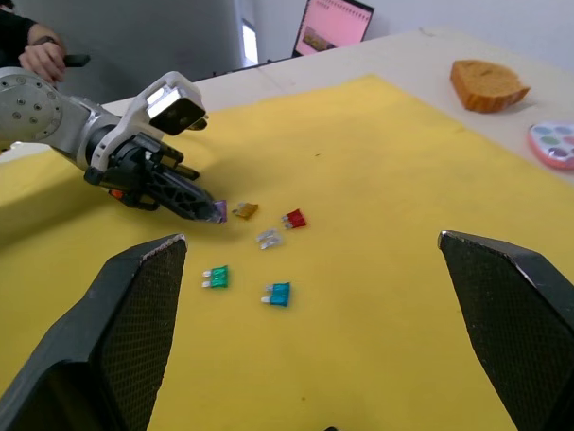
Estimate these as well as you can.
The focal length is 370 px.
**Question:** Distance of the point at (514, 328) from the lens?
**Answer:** 2.8in.

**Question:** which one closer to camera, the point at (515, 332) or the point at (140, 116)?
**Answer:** The point at (515, 332).

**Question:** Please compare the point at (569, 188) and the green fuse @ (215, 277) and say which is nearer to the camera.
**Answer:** The green fuse @ (215, 277).

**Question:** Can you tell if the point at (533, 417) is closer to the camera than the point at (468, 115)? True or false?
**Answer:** True.

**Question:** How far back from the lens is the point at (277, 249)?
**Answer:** 12.4in.

